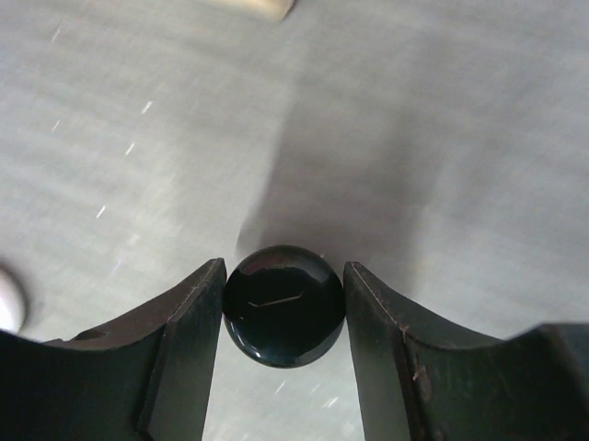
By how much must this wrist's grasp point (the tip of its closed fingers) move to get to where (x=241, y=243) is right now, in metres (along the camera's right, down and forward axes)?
(-0.020, -0.009, 0.017)

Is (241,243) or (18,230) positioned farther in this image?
(18,230)

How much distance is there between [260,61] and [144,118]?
5.9 cm

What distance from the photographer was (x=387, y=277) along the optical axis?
0.514ft

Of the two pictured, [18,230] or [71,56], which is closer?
[71,56]

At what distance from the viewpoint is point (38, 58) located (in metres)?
0.166

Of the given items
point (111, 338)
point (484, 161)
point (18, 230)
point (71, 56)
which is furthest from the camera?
point (18, 230)

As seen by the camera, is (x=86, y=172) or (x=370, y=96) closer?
(x=370, y=96)

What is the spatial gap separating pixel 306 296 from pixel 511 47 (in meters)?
0.117

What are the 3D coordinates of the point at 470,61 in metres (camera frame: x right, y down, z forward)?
(0.067, -0.060, 0.132)

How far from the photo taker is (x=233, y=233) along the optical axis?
16.6 centimetres

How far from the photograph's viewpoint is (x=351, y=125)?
145 mm

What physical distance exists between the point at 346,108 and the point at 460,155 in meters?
0.048

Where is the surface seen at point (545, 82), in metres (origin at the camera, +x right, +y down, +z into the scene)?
(0.092, -0.051, 0.129)

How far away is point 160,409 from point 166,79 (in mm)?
133

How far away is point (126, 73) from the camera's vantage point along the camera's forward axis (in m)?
0.159

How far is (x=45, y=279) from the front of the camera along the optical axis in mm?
195

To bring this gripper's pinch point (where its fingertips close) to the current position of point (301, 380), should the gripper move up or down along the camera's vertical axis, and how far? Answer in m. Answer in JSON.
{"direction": "down", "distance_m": 0.059}

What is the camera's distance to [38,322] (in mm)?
203

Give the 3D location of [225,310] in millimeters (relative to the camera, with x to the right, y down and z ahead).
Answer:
(-25, 34, 142)

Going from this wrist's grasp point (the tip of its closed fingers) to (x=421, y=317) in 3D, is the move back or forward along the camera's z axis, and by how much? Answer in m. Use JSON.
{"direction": "back", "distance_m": 0.064}

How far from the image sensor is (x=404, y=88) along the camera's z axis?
139 millimetres

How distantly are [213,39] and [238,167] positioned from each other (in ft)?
0.176

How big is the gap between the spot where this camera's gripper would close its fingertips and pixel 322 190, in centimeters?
3.6

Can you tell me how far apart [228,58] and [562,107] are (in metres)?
0.128

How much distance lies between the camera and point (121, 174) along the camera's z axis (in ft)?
0.560

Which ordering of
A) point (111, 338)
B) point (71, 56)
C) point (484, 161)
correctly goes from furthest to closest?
point (71, 56) > point (484, 161) > point (111, 338)
